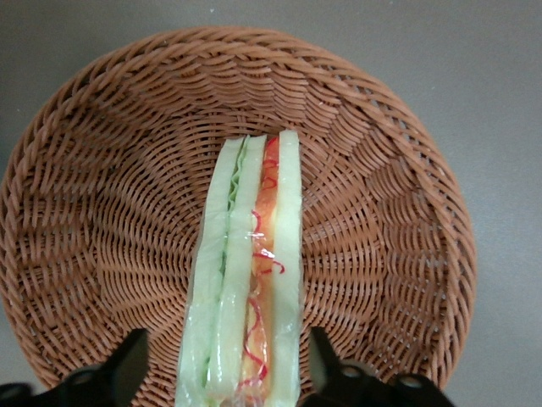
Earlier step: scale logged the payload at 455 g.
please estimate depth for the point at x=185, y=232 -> about 23.7 centimeters
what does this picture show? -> A sandwich in clear wrap sits in a round brown woven basket, with two black gripper fingers at the bottom edge.
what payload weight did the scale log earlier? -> 455 g
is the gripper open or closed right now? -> It's open, with a wide gap between the two black fingers.
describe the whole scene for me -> A round brown woven basket sits on a plain grey surface. Inside it is a white-bread sandwich in clear plastic, with green and orange-red fillings showing between the slices. Two black gripper fingers reach in from the bottom of the view.
